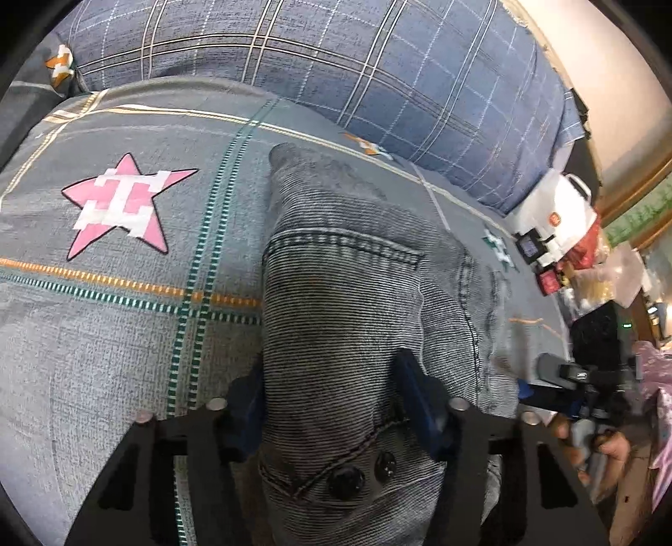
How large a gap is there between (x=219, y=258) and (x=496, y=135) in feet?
1.824

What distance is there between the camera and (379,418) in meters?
0.096

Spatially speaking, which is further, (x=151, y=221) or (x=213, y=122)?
(x=213, y=122)

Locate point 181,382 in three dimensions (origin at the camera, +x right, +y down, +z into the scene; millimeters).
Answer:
(-74, 46, 104)

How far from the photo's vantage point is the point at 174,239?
0.132 meters

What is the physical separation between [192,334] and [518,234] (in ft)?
1.931

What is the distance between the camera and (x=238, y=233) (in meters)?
0.155

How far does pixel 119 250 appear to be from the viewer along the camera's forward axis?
11.1cm

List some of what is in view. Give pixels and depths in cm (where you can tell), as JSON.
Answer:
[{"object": "pink star", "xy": [122, 206], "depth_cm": 12.1}, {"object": "grey pillow", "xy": [38, 87]}, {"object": "bed", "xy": [105, 357]}, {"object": "blue plaid quilt", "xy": [357, 71], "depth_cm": 27.7}]

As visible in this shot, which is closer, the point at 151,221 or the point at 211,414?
the point at 211,414

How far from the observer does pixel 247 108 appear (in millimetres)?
244

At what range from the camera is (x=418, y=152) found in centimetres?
41.3

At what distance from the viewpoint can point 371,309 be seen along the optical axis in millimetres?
112

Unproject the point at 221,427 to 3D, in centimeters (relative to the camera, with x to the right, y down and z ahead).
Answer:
(-3.6, 4.5, 6.8)

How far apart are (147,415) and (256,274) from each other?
0.102 m

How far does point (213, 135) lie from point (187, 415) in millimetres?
233

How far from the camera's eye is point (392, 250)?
0.129 metres

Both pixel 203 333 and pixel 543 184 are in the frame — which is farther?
pixel 543 184
